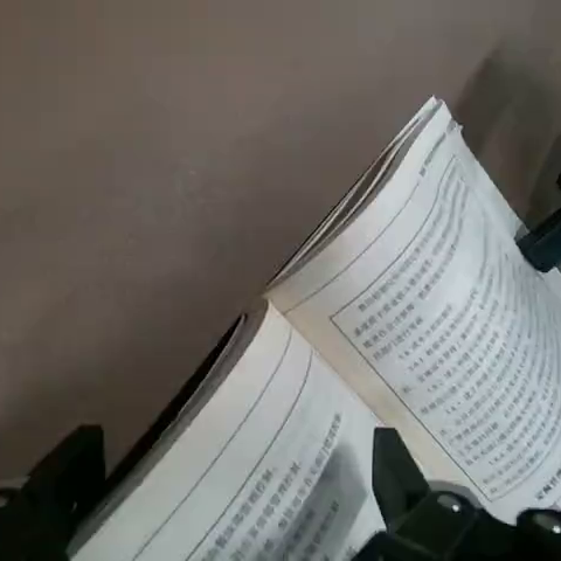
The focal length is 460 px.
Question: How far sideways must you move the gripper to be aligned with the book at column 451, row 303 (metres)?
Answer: 0.086 metres to the right

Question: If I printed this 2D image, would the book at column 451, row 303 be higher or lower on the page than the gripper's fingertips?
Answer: higher

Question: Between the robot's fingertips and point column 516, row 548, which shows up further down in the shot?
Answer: point column 516, row 548

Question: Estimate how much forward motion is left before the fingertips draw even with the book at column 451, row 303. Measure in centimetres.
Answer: about 4.2 centimetres

